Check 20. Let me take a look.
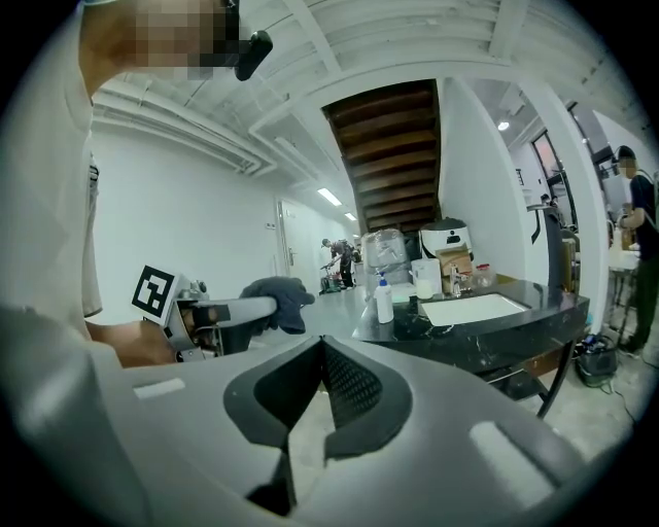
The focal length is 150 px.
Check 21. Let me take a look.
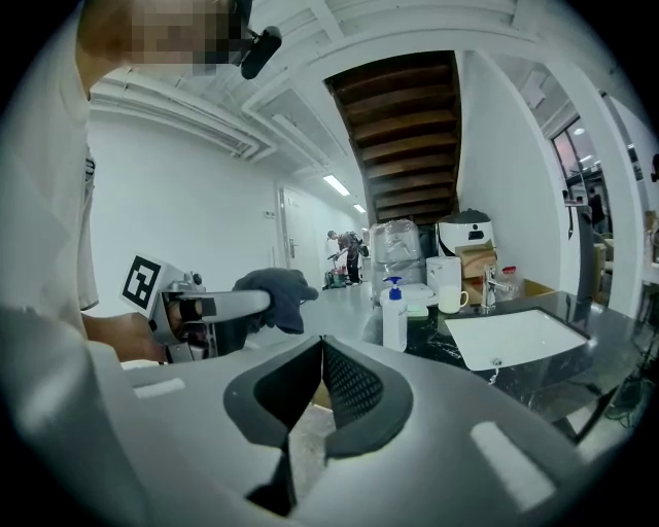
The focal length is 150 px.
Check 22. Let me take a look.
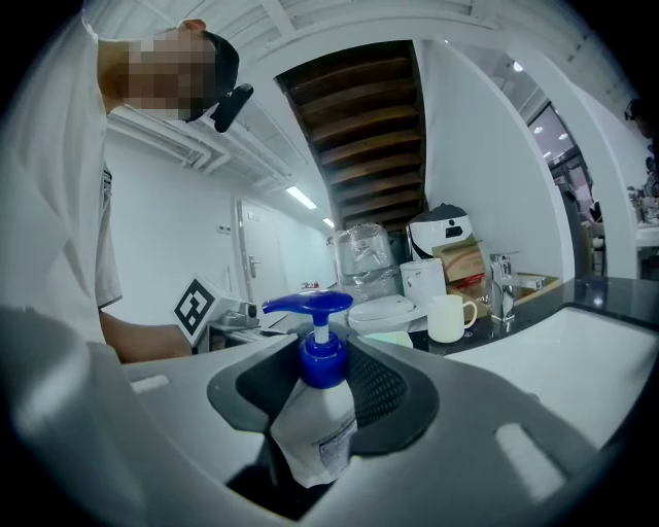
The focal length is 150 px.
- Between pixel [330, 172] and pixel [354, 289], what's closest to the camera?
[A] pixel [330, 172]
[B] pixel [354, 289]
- [B] pixel [354, 289]
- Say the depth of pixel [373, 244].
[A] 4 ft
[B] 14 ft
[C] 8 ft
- [A] 4 ft
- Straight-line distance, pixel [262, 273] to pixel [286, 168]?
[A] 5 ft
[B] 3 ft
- [A] 5 ft
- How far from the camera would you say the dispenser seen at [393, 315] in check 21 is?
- 1 ft
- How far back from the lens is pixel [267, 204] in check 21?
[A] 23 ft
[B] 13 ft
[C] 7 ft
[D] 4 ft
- [C] 7 ft
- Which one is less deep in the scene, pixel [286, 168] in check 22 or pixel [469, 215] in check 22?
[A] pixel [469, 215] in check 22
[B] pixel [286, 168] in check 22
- [A] pixel [469, 215] in check 22
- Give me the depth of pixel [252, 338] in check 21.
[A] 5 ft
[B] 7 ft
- [A] 5 ft
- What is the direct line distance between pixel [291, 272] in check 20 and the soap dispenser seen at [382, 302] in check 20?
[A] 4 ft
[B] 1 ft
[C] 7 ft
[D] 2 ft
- [C] 7 ft
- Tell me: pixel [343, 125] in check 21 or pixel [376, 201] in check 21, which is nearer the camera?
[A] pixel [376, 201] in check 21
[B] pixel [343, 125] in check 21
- [B] pixel [343, 125] in check 21
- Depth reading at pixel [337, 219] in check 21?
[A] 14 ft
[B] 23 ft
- [A] 14 ft
